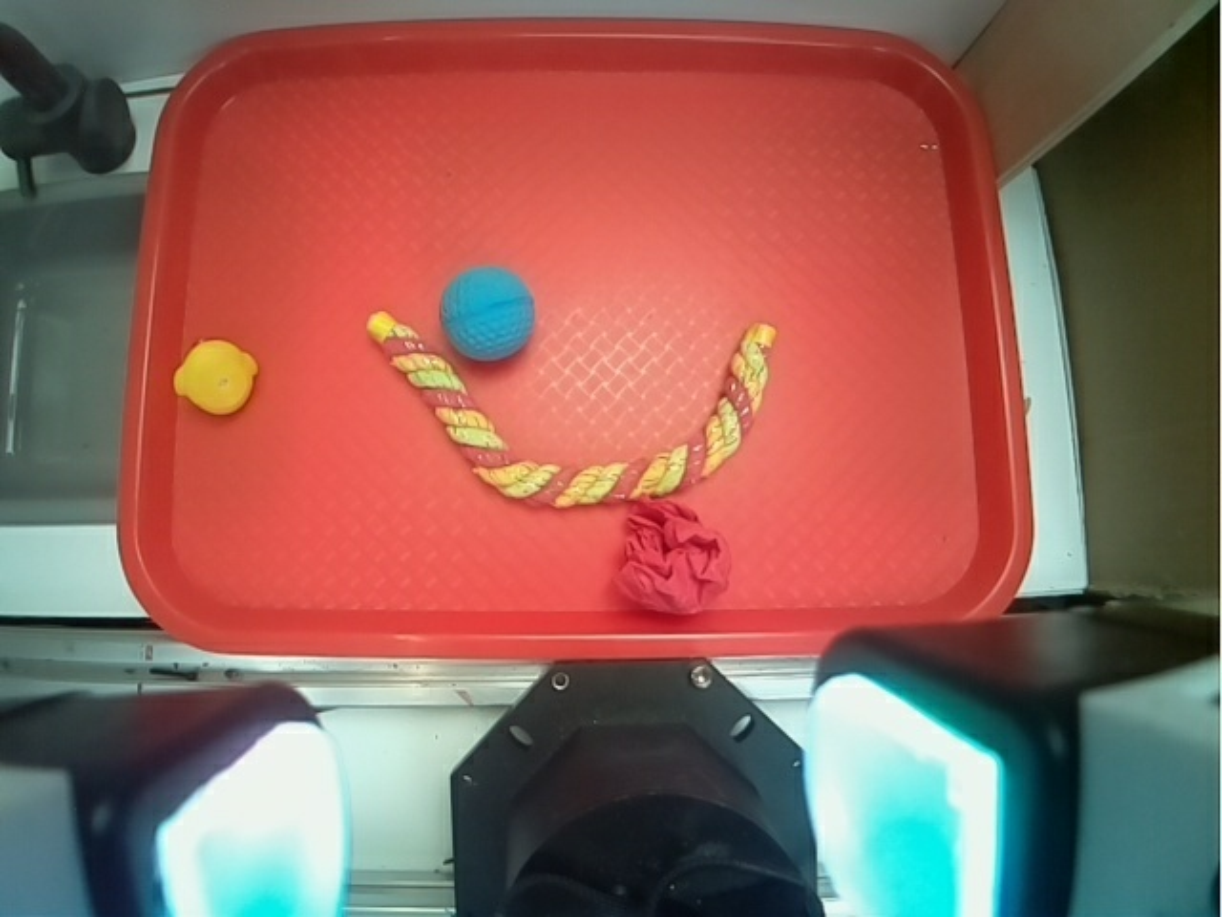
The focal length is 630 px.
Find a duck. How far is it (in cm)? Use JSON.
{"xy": [216, 375], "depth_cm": 26.7}
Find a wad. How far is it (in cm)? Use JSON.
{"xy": [671, 558], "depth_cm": 24.3}
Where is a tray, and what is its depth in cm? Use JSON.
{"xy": [573, 113], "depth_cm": 30.1}
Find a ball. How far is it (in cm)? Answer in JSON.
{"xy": [489, 314], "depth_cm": 25.0}
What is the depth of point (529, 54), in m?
0.298
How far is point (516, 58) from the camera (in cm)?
29.9
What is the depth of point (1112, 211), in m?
0.266
